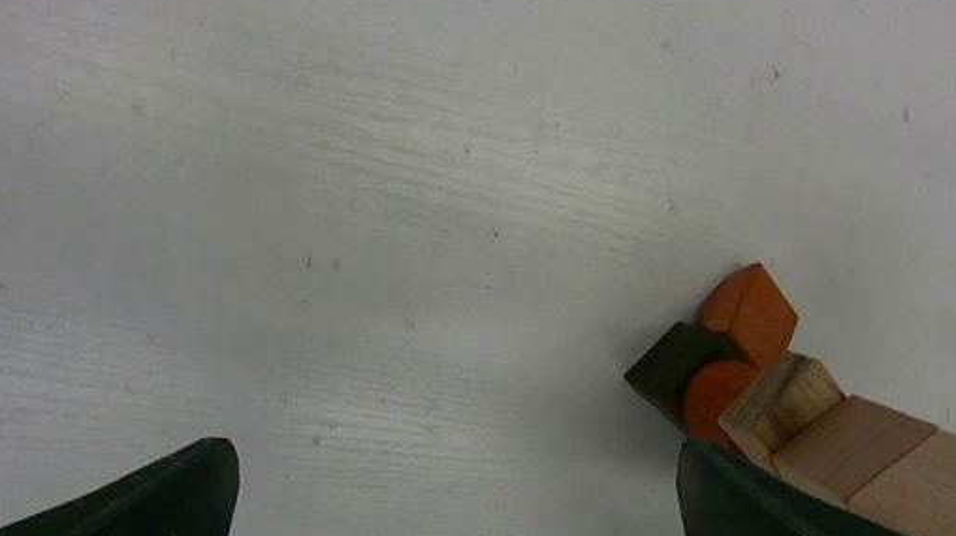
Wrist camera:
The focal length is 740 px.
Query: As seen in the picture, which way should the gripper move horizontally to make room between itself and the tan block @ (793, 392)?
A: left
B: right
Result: A: left
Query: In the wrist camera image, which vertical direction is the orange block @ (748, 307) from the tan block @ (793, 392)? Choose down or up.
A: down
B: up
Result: B: up
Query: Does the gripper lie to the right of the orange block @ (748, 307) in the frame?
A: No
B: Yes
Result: A: No
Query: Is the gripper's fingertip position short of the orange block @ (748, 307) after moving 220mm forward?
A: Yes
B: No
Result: B: No
